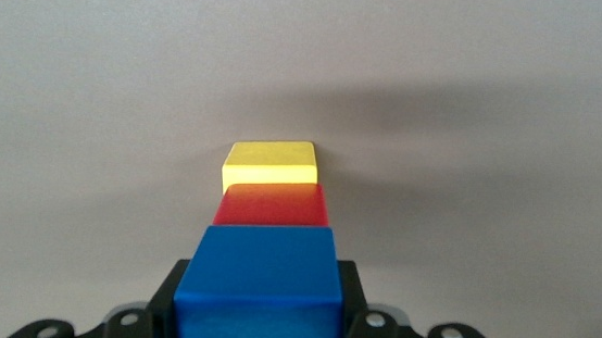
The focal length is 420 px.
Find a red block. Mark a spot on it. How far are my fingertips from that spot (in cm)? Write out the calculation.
Where the fingertips would meet: at (268, 284), depth ≈ 16.4 cm
Red block: at (248, 204), depth ≈ 19.2 cm
Ahead = object depth − fingertip depth = 19.2 − 16.4 = 2.8 cm
Right of the fingertips ≈ -1.1 cm
Down from the fingertips ≈ -2.6 cm
Total distance = √(ahead² + right² + down²) = √(2.8² + (-1.1)² + (-2.6)²) = 4.0 cm
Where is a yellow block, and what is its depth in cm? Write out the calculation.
Location: (253, 162)
Opposite edges: (222, 168), (314, 158)
Apparent size = √((314 − 222)² + (168 − 158)²) = 93 px
Physical size ≈ 5.0 cm
Distance = focal length × physical size / apparent size = 420 × 5.0 / 93 = 22.6 cm
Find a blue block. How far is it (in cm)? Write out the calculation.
Location: (258, 295)
Opposite edges: (175, 308), (341, 308)
Apparent size = 341 − 175 = 166 px
Physical size ≈ 4.8 cm
Distance = focal length × physical size / apparent size = 420 × 4.8 / 166 = 12.1 cm
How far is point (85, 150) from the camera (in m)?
0.266
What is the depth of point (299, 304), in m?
0.121
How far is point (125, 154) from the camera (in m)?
0.267
